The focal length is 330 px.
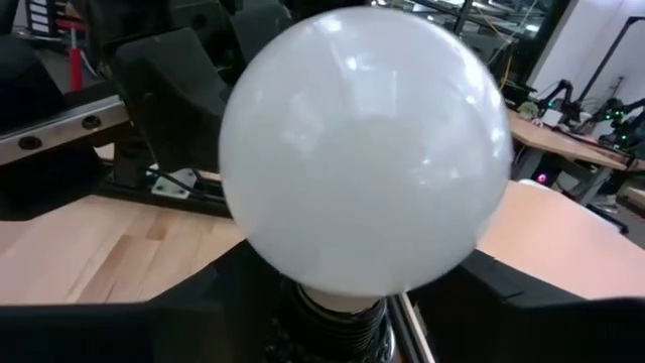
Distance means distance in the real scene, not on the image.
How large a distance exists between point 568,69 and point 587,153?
2.558 m

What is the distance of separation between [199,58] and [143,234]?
1.181 feet

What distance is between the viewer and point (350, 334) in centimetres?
10.6

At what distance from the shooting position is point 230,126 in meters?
0.069

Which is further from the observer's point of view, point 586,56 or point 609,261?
point 586,56

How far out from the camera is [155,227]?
432 mm

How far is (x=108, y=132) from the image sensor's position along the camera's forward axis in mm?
137

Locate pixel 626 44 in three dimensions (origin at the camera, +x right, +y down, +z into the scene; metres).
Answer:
(3.729, -1.641, 3.952)

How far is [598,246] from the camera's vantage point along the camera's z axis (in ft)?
2.637

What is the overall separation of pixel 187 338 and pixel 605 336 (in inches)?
2.12

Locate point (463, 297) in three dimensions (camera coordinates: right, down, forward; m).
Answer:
(0.032, 0.026, 0.072)

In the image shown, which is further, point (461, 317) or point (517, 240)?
point (517, 240)

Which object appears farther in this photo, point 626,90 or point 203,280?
point 626,90

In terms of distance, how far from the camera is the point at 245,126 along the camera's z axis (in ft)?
0.217

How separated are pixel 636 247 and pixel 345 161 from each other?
1.190m

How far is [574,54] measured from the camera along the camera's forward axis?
13.537ft

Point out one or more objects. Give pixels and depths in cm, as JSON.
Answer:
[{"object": "bulb", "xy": [368, 151], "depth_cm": 6.0}]

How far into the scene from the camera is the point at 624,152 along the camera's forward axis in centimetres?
255.4
